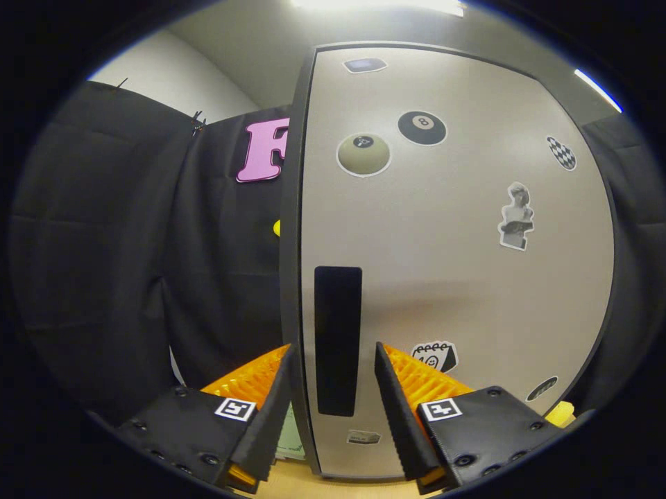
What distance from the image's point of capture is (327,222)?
16.7cm

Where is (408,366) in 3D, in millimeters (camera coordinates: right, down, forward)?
(43, 76, 106)

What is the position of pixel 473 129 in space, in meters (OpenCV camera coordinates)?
(0.127, -0.125, 0.144)

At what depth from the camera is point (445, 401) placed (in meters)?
0.060

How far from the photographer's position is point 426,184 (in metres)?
0.153

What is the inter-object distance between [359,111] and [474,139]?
4.31 inches

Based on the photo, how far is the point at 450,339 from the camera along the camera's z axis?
142 mm

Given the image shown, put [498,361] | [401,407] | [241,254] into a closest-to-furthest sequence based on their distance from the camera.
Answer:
[401,407], [498,361], [241,254]

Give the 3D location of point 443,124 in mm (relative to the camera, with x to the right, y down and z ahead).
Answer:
(98, -128, 151)

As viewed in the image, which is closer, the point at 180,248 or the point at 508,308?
the point at 508,308

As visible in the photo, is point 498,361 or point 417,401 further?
point 498,361

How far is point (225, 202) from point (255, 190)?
0.120m

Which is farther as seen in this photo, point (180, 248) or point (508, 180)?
point (180, 248)

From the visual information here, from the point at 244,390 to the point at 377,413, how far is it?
0.138 meters

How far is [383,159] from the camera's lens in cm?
16.1

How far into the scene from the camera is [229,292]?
65.7 cm

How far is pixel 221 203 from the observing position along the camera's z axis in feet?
2.309

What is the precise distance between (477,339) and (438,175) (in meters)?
0.152

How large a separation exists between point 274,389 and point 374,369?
0.089 metres

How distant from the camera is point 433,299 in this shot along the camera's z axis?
0.484 ft

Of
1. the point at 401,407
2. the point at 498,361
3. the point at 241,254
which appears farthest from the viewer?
the point at 241,254

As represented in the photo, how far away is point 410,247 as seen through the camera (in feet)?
0.504
